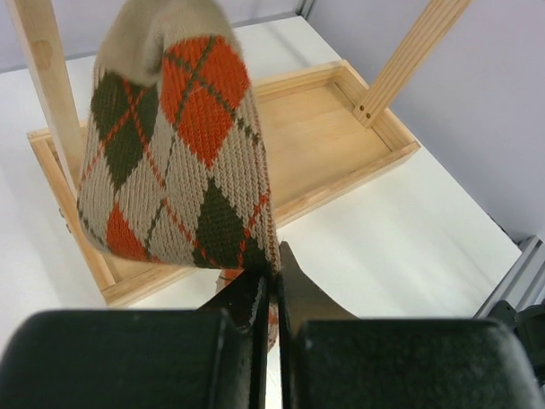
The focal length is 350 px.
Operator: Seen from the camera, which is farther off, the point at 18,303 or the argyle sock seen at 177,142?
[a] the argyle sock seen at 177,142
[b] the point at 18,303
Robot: [b]
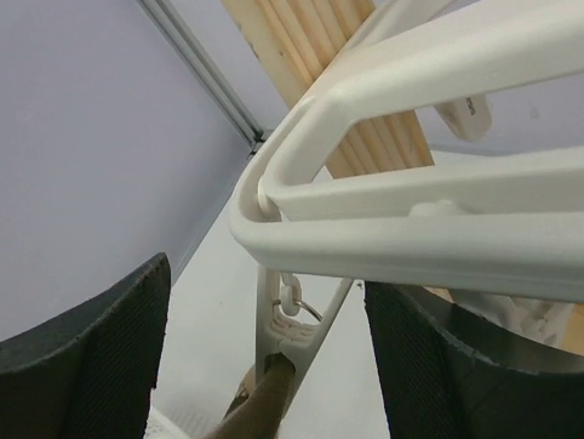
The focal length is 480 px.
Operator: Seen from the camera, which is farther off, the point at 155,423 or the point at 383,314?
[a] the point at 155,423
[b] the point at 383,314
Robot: [a]
